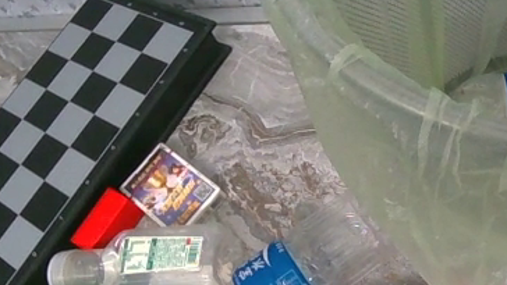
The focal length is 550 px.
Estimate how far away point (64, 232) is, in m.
0.488
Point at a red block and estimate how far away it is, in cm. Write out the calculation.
Location: (106, 217)
Endpoints: (89, 248), (128, 198)
Size in the image = sqrt((128 - 89)**2 + (248 - 198)**2) = 63 px
Physical size ~ 5.7 cm
Distance from the camera = focal length * physical size / size in the image = 550 * 5.7 / 63 = 49.8 cm
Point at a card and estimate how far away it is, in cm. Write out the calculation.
Location: (170, 186)
Endpoints: (147, 216), (192, 165)
Size in the image = sqrt((192 - 147)**2 + (216 - 165)**2) = 68 px
Physical size ~ 6.2 cm
Distance from the camera = focal length * physical size / size in the image = 550 * 6.2 / 68 = 50.1 cm
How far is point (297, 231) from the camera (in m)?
0.408
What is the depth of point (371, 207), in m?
0.195
